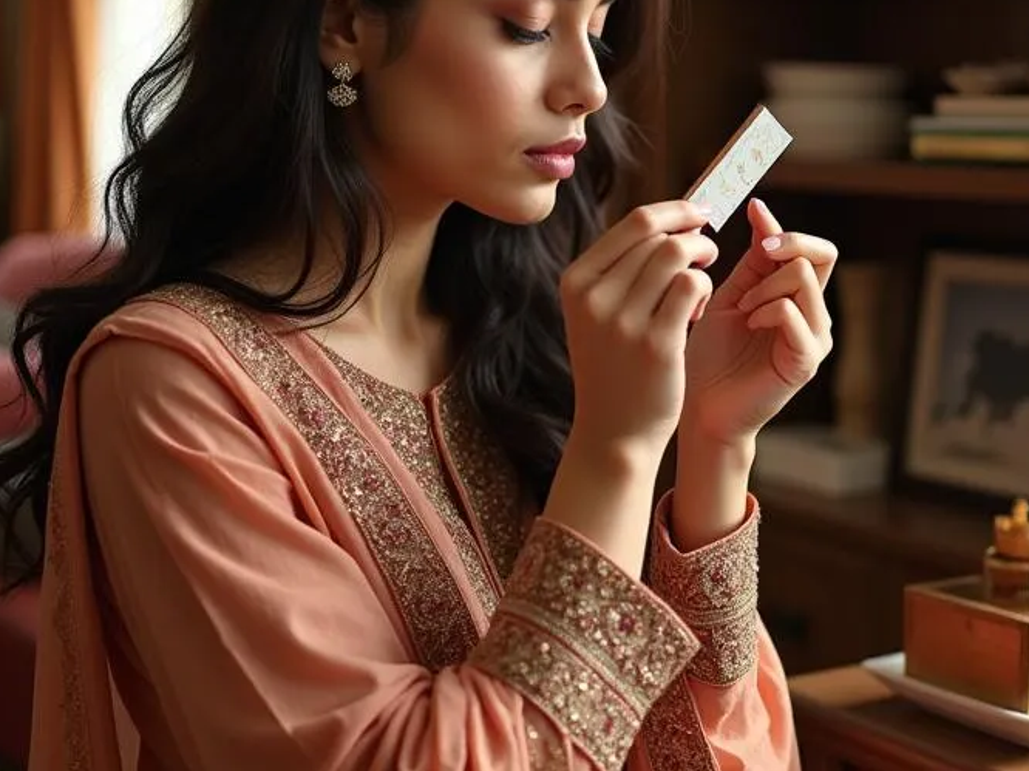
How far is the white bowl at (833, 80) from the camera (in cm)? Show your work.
Edge pixels: (764, 80), (905, 80)
Actual size ≈ 19.0 cm
Size in pixels = 905 − 764 = 141 px
Focal length ≈ 1870 px
Depth = focal length × actual size ÷ size in pixels = 1870 × 19.0 ÷ 141 = 252.0 cm
